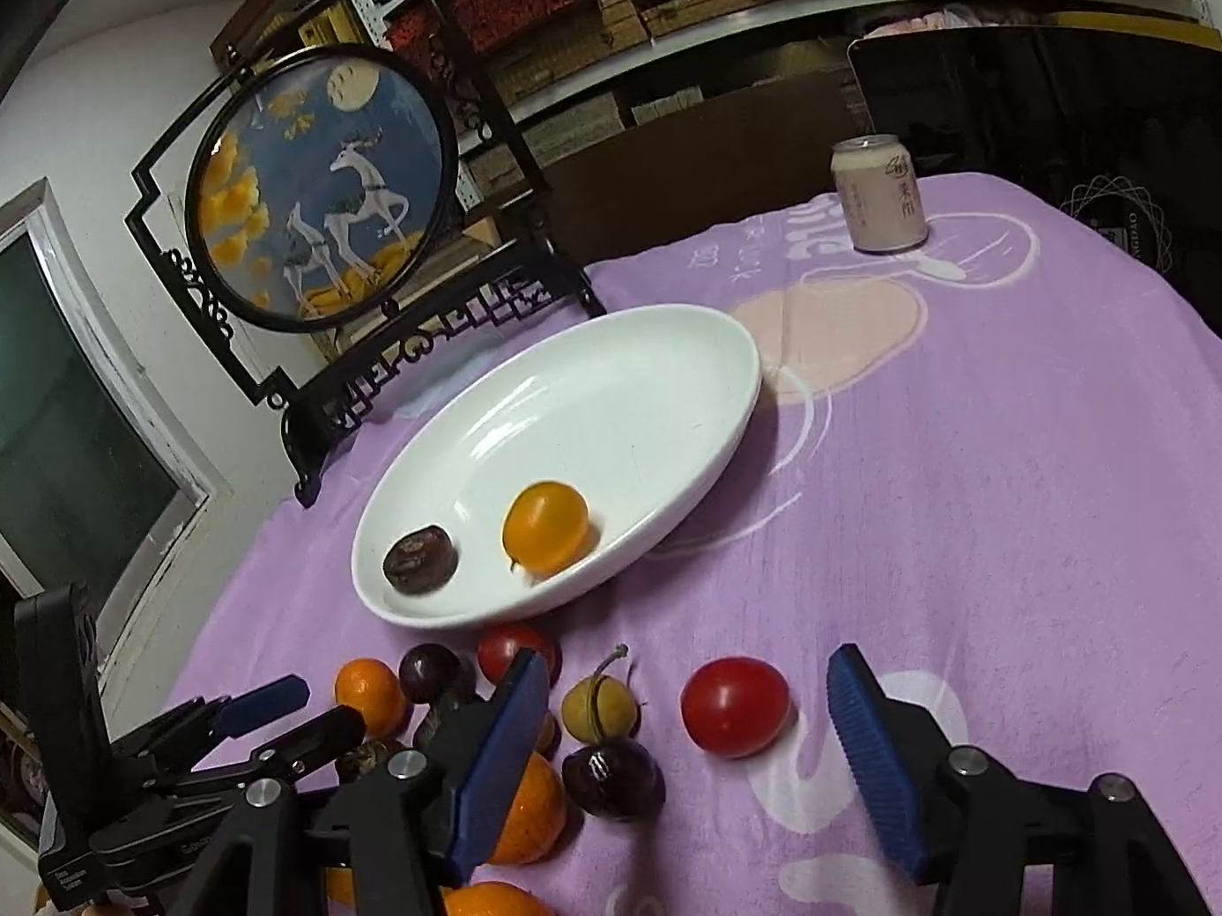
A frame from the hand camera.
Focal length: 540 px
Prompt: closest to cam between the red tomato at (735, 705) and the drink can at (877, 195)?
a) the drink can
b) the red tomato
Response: b)

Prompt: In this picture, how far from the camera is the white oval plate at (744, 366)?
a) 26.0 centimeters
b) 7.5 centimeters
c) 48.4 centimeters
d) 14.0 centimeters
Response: a)

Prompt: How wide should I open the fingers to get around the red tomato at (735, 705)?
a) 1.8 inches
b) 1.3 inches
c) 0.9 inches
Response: b)

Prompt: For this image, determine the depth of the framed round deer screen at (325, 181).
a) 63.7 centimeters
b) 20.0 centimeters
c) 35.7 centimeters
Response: c)

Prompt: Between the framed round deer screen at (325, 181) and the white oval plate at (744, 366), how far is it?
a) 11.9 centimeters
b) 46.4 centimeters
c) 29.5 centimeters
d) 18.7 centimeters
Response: b)

